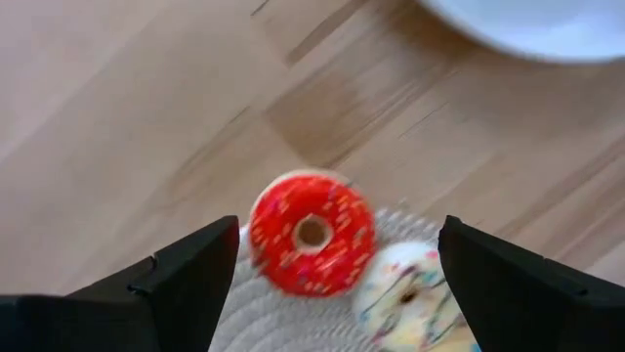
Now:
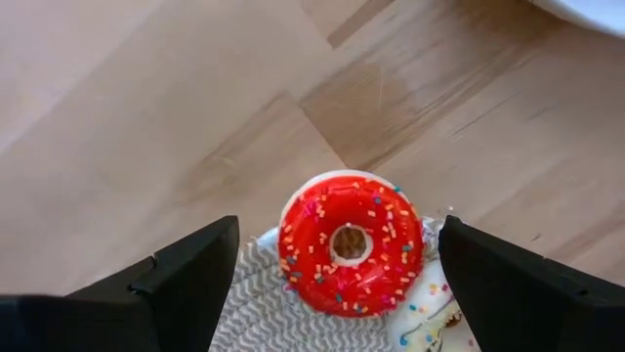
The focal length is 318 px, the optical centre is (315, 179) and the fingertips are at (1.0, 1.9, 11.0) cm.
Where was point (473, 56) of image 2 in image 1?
[410, 69]
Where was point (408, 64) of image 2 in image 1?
[356, 77]
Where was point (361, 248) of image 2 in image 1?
[322, 236]
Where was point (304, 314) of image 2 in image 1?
[274, 297]
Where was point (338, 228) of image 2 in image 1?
[300, 220]
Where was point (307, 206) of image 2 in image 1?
[272, 202]
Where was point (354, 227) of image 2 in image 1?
[315, 218]
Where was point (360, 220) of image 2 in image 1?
[319, 212]
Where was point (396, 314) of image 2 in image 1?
[356, 293]
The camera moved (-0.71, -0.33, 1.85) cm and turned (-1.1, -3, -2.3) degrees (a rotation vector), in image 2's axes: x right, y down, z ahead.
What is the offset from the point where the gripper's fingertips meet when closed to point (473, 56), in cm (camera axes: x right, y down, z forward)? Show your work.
In image 1: (410, 69)
Lens distortion: small
Without the rotation = (410, 69) rotated by (1.1, 3, 2.3) degrees = (434, 64)
Disparity in x = 434 − 473 = -39 px
Pixels from centre = 434 − 315 = 119 px
Depth = (focal length × move right − pixels from centre × move ahead) / disparity = (318 × (-0.71) − 119 × 1.85) / (-39) = (-225.78 − 220.15) / (-39) = -445.93 / (-39) = 11.4 cm
Right of the camera = (x − centre x) × depth / focal length = (473 − 315) × 11.4 / 318 = 5.7 cm
Down from the camera = (y − centre y) × depth / focal length = (56 − 179) × 11.4 / 318 = -4.4 cm
From the fingertips = (right, down, depth) − fingertips = (5.7, -4.4, 11.4) − (1.0, 1.9, 11.0) = (4.7, -6.3, 0.4) cm
Would the fingertips close on that exact spot? no
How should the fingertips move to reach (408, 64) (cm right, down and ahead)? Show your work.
In image 1: (356, 77)
Lens distortion: small
Without the rotation = (356, 77) rotated by (1.1, 3, 2.3) degrees = (378, 71)
Disparity in x = 378 − 408 = -30 px
Pixels from centre = 378 − 315 = 63 px
Depth = (focal length × move right − pixels from centre × move ahead) / disparity = (318 × (-0.71) − 63 × 1.85) / (-30) = (-225.78 − 116.55) / (-30) = -342.33 / (-30) = 11.4 cm
Right of the camera = (x − centre x) × depth / focal length = (408 − 315) × 11.4 / 318 = 3.3 cm
Down from the camera = (y − centre y) × depth / focal length = (64 − 179) × 11.4 / 318 = -4.1 cm
From the fingertips = (right, down, depth) − fingertips = (3.3, -4.1, 11.4) − (1.0, 1.9, 11.0) = (2.3, -6.0, 0.4) cm
Would the fingertips close on that exact spot? no
